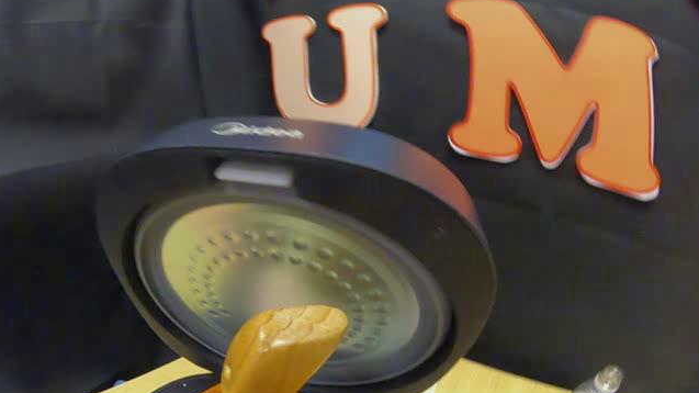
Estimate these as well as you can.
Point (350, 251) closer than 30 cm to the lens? Yep.
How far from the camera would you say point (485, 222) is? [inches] 21.9 in.
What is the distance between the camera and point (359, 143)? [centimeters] 12.9 cm.
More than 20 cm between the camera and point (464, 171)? Yep.
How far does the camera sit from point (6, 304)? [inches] 20.8 in.
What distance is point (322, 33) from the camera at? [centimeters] 63.5 cm.
